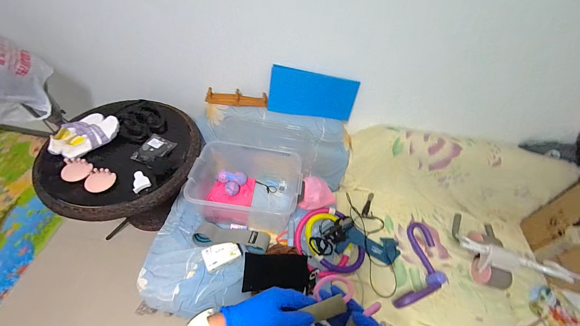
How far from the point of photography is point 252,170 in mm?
1338

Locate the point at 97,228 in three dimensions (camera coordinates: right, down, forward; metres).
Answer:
(-1.104, 0.378, 1.429)

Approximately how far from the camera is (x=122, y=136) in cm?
106.5

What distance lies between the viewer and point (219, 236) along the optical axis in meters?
1.040

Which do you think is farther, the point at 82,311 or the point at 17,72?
the point at 82,311

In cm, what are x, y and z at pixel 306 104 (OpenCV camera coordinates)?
(7.8, -27.7, 116.7)

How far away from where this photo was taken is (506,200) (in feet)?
4.051

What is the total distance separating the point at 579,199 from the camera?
0.998 meters

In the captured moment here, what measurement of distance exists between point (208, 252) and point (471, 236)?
1.162 meters

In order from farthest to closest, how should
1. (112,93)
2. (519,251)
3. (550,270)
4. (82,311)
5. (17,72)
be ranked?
(112,93), (82,311), (519,251), (550,270), (17,72)

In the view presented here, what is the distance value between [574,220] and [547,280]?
0.934ft

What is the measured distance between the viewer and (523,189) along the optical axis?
118.8 cm

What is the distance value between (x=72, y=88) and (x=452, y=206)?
2.191 metres

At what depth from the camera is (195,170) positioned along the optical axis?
105.8cm

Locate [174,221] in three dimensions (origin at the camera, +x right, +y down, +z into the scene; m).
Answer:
(-0.523, 0.264, 1.122)

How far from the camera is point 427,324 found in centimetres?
94.0

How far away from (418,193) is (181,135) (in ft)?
3.849

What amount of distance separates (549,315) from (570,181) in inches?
22.22

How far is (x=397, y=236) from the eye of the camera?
1.175 m

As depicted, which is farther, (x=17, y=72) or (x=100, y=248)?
(x=100, y=248)

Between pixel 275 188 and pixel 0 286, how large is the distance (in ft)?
4.560

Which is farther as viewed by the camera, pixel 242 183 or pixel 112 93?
pixel 112 93

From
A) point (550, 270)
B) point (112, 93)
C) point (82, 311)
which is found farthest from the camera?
point (112, 93)
